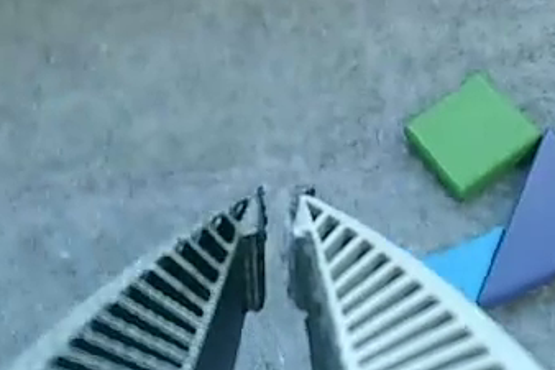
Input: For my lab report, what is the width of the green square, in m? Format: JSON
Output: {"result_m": 0.036}
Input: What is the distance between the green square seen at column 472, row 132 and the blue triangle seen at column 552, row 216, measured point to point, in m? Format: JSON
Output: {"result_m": 0.038}
